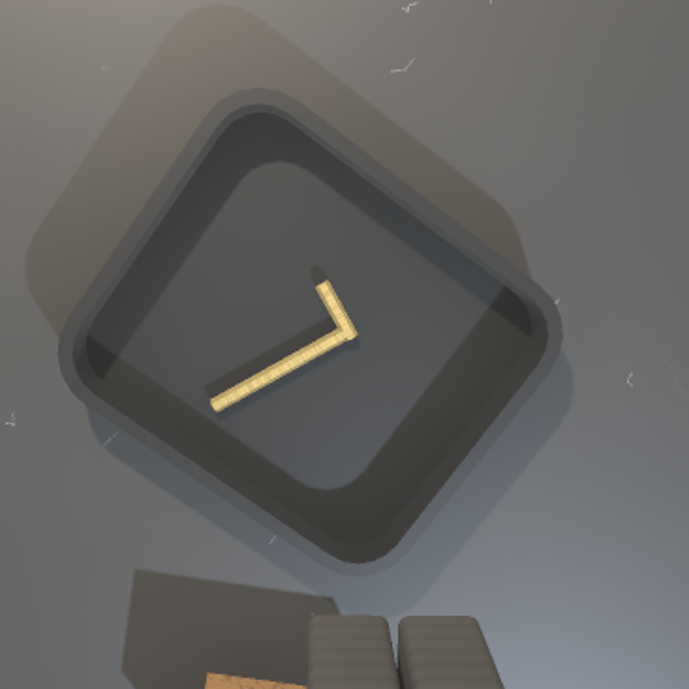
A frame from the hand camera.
What is the distance between the camera and the hex key at (297, 357)?
A) 0.155 meters
B) 0.071 meters
C) 0.337 meters
Answer: C
what depth is the tray at (258, 303) at
A) 0.219 meters
B) 0.092 meters
C) 0.141 meters
D) 0.338 meters
Answer: D
Estimate how far from the lens the spot at pixel (494, 594) is.
A) 0.599 meters
B) 0.980 meters
C) 1.601 meters
D) 0.367 meters
Answer: D
Report the depth value at the spot at pixel (624, 413).
A) 0.126 meters
B) 0.213 meters
C) 0.075 meters
D) 0.359 meters
Answer: D
Checking: how far is the spot at pixel (560, 372) from my camera right now?
A) 0.670 meters
B) 0.355 meters
C) 0.188 meters
Answer: B
Is the spot at pixel (72, 442) less than 0.21 meters out from the lens?
A) Yes
B) No
Answer: B
